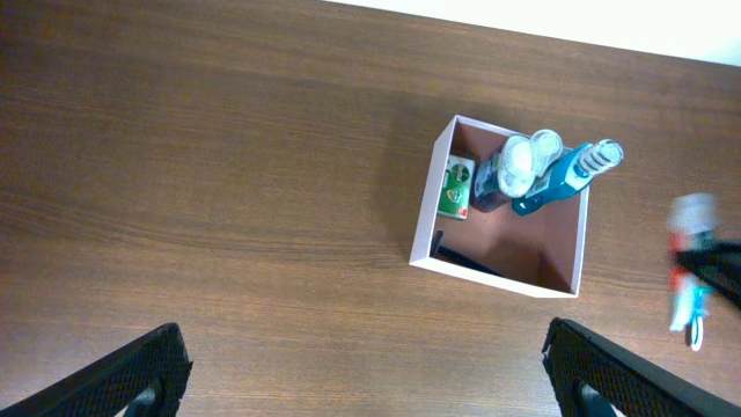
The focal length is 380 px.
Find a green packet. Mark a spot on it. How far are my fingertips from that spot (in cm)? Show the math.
Where the fingertips would meet: at (368, 342), depth ≈ 9.5 cm
Green packet: at (459, 168), depth ≈ 53.6 cm
Ahead = object depth - fingertip depth = 53.6 - 9.5 = 44.1 cm
Right of the fingertips ≈ 12.4 cm
Down from the fingertips ≈ -9.2 cm
Total distance = √(ahead² + right² + down²) = √(44.1² + 12.4² + (-9.2)²) = 46.7 cm
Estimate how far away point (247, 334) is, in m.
0.478
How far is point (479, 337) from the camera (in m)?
0.514
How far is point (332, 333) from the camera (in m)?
0.492
